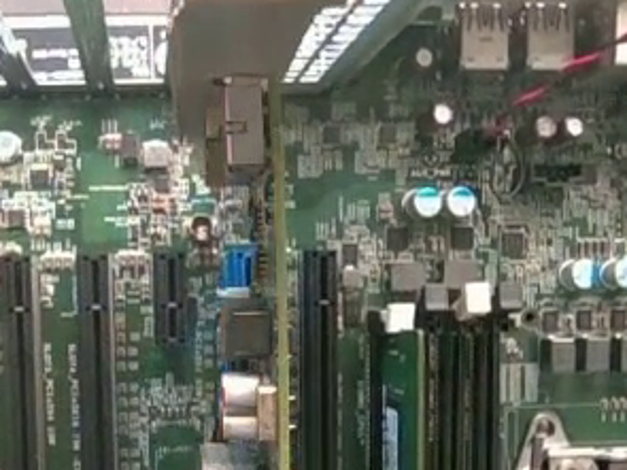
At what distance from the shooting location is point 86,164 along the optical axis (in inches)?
8.96

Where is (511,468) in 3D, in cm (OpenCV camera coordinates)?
(5.7, 6.8, 24.5)

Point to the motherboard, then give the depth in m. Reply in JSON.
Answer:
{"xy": [73, 260], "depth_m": 0.224}

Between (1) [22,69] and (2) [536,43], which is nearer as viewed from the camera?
(1) [22,69]

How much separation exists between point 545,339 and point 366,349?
0.170 feet

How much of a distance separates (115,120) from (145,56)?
2.0 cm

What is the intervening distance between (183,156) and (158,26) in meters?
0.037

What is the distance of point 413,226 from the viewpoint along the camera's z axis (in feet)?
0.803

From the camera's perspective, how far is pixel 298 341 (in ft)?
0.766

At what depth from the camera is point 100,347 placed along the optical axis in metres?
0.223

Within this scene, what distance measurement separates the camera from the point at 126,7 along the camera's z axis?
0.235 m

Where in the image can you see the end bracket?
(247, 7)

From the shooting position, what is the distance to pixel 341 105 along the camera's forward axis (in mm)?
243

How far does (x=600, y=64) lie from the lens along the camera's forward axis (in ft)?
0.769

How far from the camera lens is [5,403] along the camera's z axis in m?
0.219

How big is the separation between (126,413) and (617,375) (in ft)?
0.469

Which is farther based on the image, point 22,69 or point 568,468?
point 568,468

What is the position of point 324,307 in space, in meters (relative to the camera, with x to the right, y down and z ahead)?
(0.003, 0.020, 0.230)
